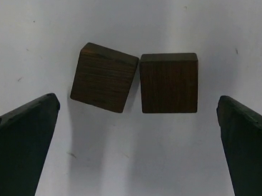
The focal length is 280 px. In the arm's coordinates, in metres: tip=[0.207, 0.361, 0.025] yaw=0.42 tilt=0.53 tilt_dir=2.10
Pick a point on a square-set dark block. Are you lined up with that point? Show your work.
Square-set dark block: at (169, 83)
Spot straight below the gripper: (136, 100)
Gap right in the picture ≈ 0.018 m
Gap up in the picture ≈ 0.011 m
Picture right, in the arm's axes = (cos(yaw), sin(yaw)) = (cos(0.42), sin(0.42)) = (0.913, 0.408)
Picture up, in the arm's axes = (-sin(yaw), cos(yaw)) = (-0.408, 0.913)
Move = gap right × picture right + gap up × picture up = 0.018 × (0.913, 0.408) + 0.011 × (-0.408, 0.913) = (0.012, 0.017) m
Target = tip + move = (0.207, 0.361) + (0.012, 0.017) = (0.219, 0.378) m
Length of the move = √(0.012² + 0.017²) = 0.021 m
Lined up (within 0.02 m)? 0.021 ≥ 0.02, so no
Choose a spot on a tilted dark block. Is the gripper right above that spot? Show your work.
Tilted dark block: at (103, 78)
Spot straight below the gripper: (136, 100)
Gap right in the picture ≈ -0.017 m
Gap up in the picture ≈ 0.012 m
Picture right, in the arm's axes = (cos(yaw), sin(yaw)) = (cos(0.42), sin(0.42)) = (0.913, 0.408)
Picture up, in the arm's axes = (-sin(yaw), cos(yaw)) = (-0.408, 0.913)
Move = gap right × picture right + gap up × picture up = -0.017 × (0.913, 0.408) + 0.012 × (-0.408, 0.913) = (-0.020, 0.004) m
Target = tip + move = (0.207, 0.361) + (-0.020, 0.004) = (0.187, 0.365) m
Length of the move = √((-0.020)² + 0.004²) = 0.02040 m
Lined up (within 0.02 m)? 0.02040 ≥ 0.02, so no
